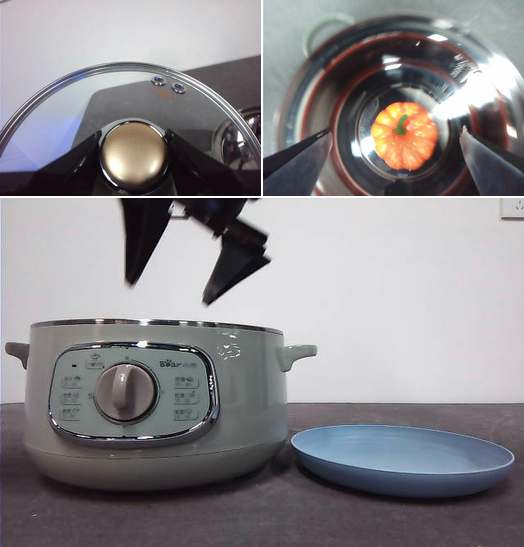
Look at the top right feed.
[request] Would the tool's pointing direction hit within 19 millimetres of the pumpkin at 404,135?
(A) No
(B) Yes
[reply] A
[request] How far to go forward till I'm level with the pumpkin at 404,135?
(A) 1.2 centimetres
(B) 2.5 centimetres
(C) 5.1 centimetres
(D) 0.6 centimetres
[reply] C
